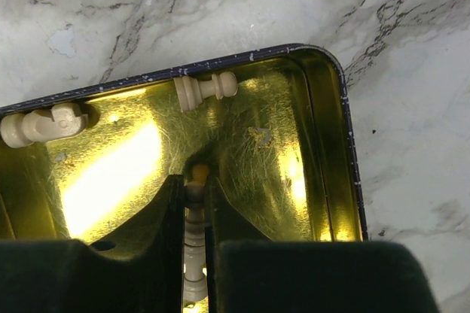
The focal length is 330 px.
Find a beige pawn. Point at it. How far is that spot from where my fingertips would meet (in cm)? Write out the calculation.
Where the fingertips would meet: at (195, 183), depth ≈ 14.9 cm
Beige pawn: at (195, 90), depth ≈ 14.7 cm
Ahead = object depth - fingertip depth = 14.7 - 14.9 = -0.2 cm
Right of the fingertips ≈ 0.0 cm
Down from the fingertips ≈ -4.2 cm
Distance = √(ahead² + right² + down²) = √((-0.2)² + 0.0² + (-4.2)²) = 4.2 cm
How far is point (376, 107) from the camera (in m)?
0.160
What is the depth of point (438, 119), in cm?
15.9
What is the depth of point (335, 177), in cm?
14.1
